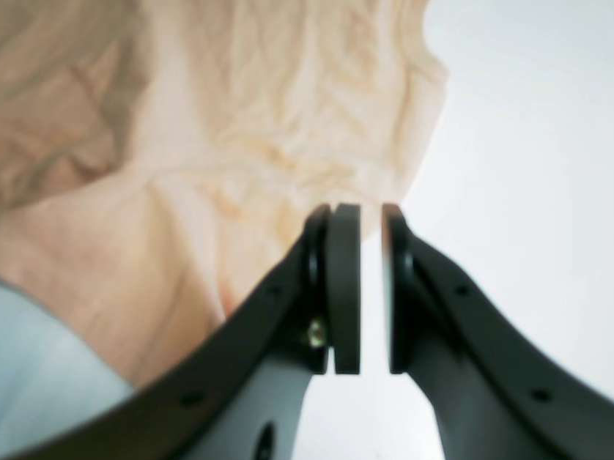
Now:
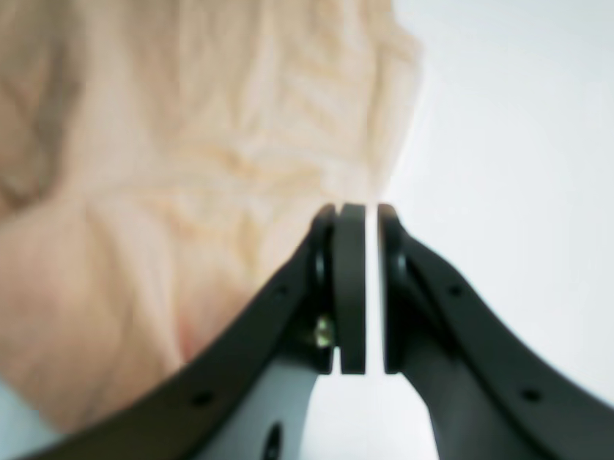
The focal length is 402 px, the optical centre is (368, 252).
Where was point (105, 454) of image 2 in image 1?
on the gripper
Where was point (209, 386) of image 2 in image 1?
on the gripper
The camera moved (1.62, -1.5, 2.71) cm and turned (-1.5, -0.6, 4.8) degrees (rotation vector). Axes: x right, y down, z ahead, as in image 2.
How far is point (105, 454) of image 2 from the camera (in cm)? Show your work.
Match in image 1: it moves with the camera, so can't triangulate
Estimated depth ≈ 4.8 cm
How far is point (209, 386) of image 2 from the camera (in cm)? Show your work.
Match in image 1: it moves with the camera, so can't triangulate
Estimated depth ≈ 6.0 cm
